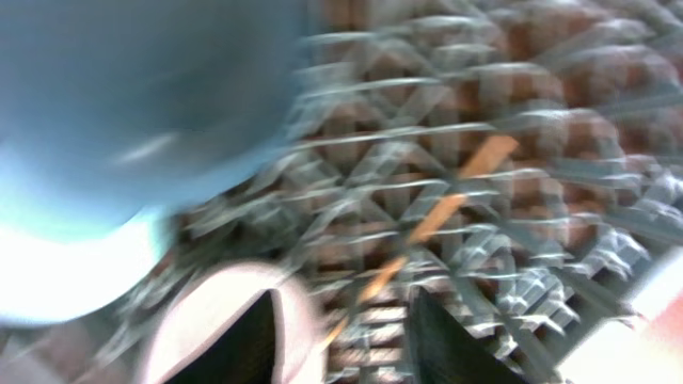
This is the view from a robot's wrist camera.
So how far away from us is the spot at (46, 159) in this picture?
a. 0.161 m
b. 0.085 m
a
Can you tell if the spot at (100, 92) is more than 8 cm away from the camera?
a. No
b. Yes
b
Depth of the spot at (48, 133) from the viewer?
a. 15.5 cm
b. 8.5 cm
a
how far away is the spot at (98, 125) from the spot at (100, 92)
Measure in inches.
0.6 in
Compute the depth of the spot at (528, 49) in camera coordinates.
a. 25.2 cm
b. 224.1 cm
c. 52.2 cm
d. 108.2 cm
a
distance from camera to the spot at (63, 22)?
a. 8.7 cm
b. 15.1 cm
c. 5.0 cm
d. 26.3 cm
b
